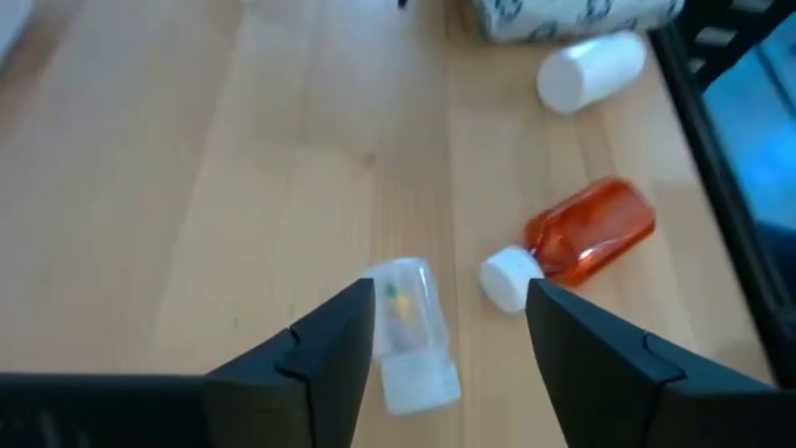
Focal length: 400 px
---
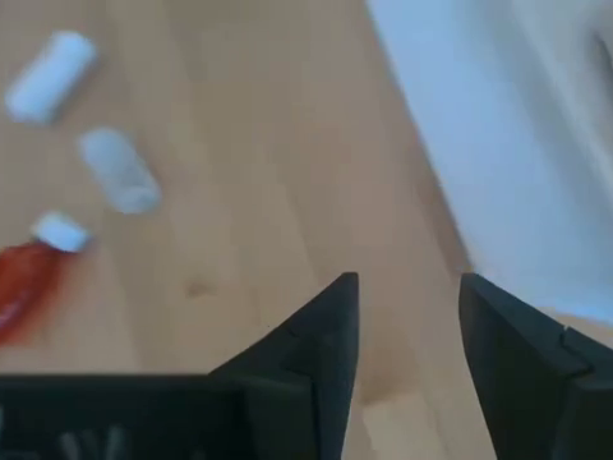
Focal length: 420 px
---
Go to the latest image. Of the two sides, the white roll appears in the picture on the left.
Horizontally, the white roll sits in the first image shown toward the right.
